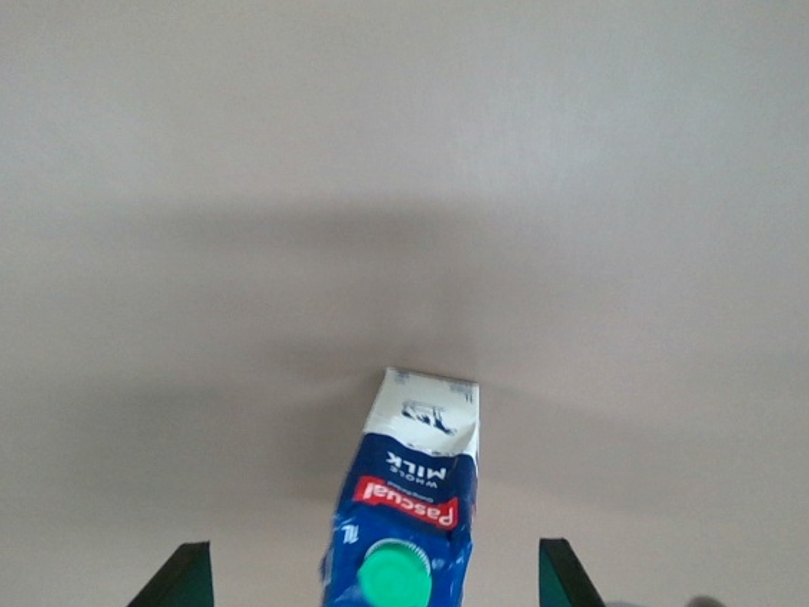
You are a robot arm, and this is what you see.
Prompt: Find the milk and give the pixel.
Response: (402, 533)

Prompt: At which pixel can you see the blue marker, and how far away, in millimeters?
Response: I can't answer that: there isn't a blue marker in the photo.

